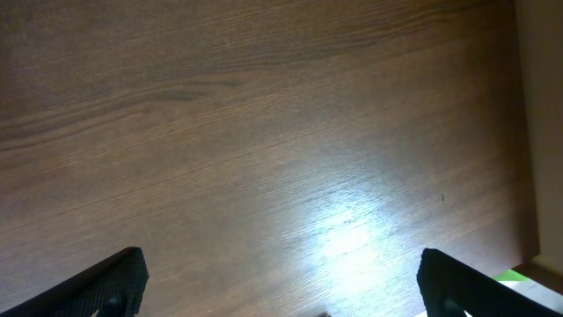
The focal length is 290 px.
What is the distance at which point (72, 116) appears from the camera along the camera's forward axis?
10.84 inches

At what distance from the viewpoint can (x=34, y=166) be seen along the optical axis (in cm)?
27.4

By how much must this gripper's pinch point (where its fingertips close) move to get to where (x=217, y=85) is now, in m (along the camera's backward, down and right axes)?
(-0.207, -0.110, -0.065)

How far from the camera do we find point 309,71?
322 millimetres

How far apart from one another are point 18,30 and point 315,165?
317mm

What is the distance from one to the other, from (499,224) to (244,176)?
386 millimetres

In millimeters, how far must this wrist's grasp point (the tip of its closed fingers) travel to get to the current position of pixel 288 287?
290

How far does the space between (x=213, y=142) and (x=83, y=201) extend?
14.4 centimetres

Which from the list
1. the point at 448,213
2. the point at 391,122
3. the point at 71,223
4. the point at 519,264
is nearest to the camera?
the point at 71,223

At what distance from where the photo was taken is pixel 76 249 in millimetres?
293

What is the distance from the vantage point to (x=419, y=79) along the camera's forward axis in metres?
0.354

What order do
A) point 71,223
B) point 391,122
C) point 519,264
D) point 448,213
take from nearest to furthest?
point 71,223 → point 391,122 → point 448,213 → point 519,264

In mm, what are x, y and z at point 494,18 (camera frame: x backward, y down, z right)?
(-366, -180, 280)

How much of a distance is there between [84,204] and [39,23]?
0.175m

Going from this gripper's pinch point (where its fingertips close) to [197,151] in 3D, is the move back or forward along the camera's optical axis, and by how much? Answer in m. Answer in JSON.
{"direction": "forward", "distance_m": 0.212}

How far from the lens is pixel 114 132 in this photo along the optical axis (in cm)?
28.6

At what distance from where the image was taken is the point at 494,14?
36.5 cm

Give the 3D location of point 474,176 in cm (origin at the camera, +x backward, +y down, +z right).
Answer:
(-39.6, 2.7, 27.3)

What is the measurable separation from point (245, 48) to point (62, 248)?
0.281m

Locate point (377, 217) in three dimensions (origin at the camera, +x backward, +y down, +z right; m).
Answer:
(-0.369, 0.078, 0.128)

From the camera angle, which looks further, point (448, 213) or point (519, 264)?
point (519, 264)

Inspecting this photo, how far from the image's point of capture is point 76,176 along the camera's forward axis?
284mm

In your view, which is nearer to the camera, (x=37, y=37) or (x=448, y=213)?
(x=37, y=37)

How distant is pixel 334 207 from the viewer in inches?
13.91

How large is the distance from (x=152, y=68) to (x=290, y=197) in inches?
8.01

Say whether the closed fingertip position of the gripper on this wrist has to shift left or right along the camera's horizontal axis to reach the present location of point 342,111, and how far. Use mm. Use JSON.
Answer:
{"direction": "right", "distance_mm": 75}
